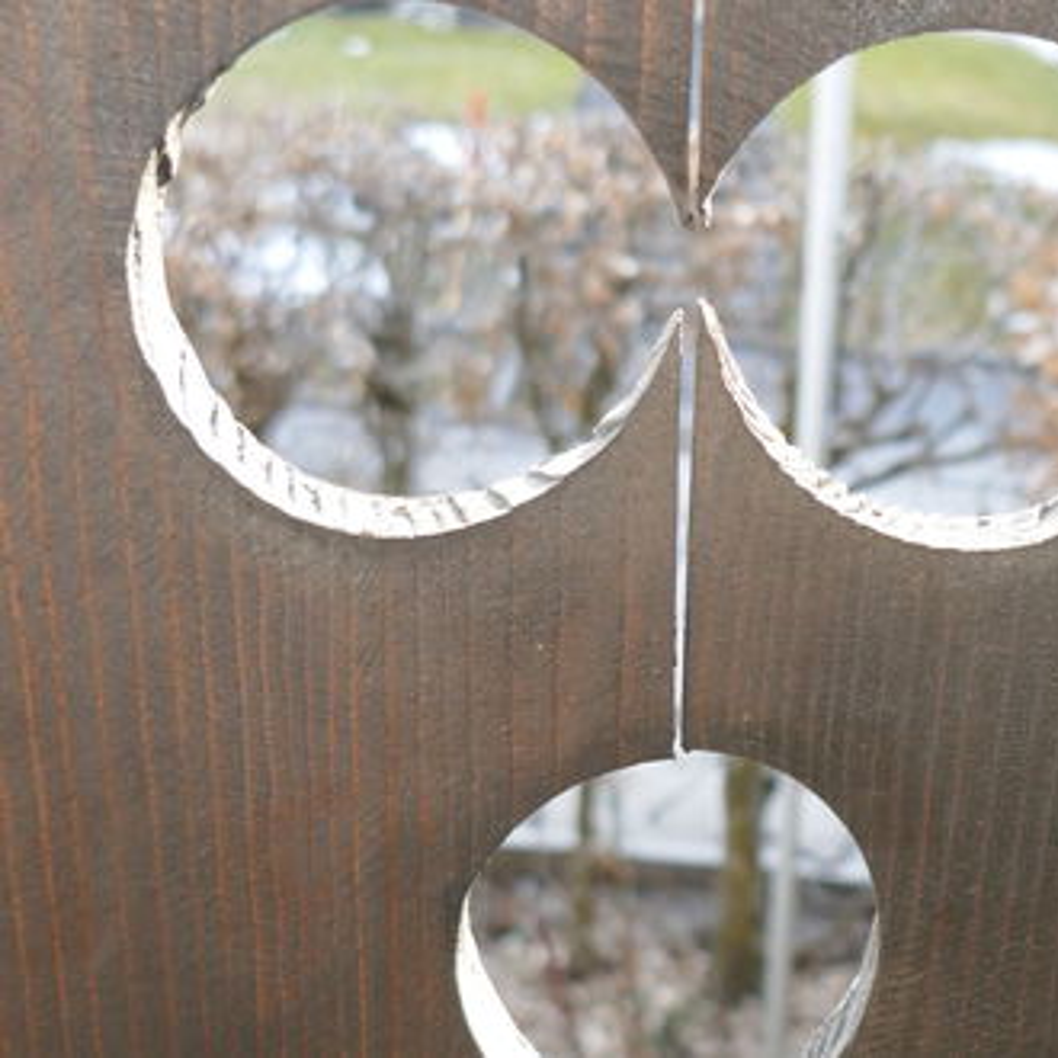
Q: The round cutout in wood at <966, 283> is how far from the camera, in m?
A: 0.326 metres
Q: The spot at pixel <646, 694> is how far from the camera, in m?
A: 0.169 metres
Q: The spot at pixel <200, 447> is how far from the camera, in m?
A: 0.164 metres
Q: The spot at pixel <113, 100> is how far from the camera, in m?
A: 0.161 metres
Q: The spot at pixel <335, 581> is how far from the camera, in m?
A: 0.166 metres
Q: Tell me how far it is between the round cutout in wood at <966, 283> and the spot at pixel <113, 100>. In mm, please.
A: 176 millimetres
